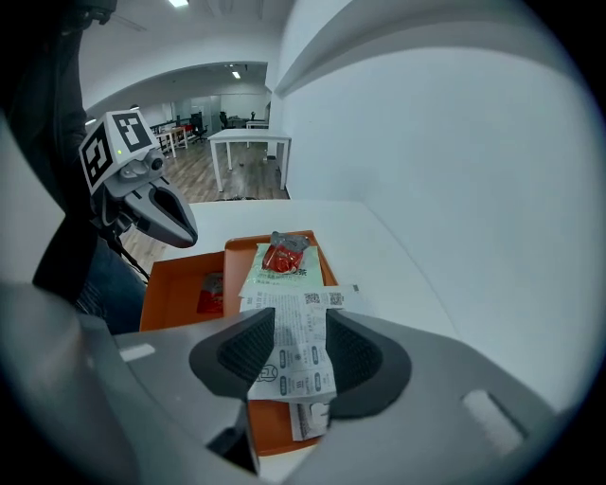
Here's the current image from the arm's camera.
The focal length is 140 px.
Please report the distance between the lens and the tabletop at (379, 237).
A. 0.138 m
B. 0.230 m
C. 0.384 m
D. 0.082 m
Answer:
C. 0.384 m
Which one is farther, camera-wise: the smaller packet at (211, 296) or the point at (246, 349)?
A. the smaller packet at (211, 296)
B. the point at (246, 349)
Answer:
A. the smaller packet at (211, 296)
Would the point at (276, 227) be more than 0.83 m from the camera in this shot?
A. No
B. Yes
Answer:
A. No
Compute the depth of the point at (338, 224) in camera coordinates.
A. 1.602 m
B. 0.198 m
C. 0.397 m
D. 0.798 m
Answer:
C. 0.397 m
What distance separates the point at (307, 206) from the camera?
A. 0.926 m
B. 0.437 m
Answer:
B. 0.437 m
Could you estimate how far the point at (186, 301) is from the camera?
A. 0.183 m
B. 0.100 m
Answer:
A. 0.183 m
